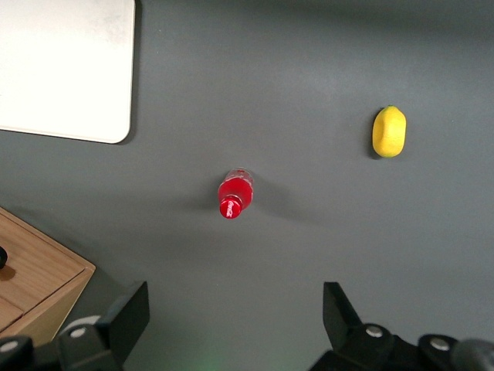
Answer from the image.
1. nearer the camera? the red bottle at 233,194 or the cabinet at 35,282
I'd say the red bottle.
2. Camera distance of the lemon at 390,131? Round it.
That's 0.49 metres.
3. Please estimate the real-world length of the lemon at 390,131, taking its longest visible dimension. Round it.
Approximately 0.09 metres.
